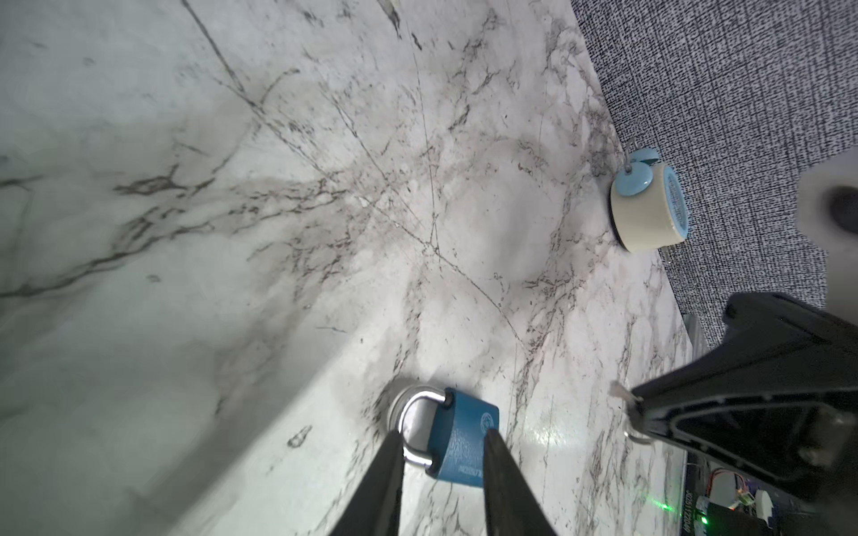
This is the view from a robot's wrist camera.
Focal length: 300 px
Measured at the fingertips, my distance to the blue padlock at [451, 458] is 0.051 meters.
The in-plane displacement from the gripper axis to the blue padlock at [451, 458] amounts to 0.005 meters right and 0.044 meters down.
